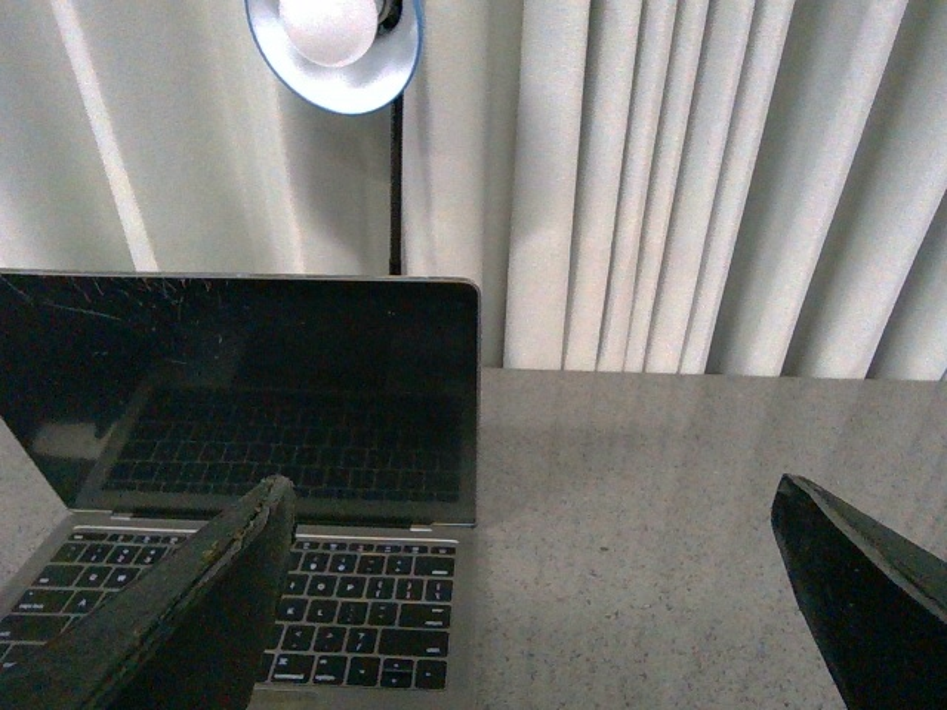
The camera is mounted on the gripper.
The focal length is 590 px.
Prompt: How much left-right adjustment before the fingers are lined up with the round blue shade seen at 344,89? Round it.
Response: I'd say 10 cm to the left.

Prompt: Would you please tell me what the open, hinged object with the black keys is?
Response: It is a laptop.

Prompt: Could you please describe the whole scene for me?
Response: An open laptop with a dark screen sits on a grey speckled surface, in front of pale, pleated curtains. A lamp with a white round bulb and a blue-rimmed shade hangs over the top left, and two dark gripper fingers reach in from the bottom.

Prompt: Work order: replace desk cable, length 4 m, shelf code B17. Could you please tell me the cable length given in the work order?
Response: 4 m

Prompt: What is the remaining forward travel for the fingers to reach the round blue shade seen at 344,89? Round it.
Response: Approx. 36 cm.

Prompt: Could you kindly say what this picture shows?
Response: It shows a gripper's view of an open laptop on a speckled grey surface, with light curtains and part of a lamp behind it.

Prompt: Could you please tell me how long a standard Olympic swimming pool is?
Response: 50 metres

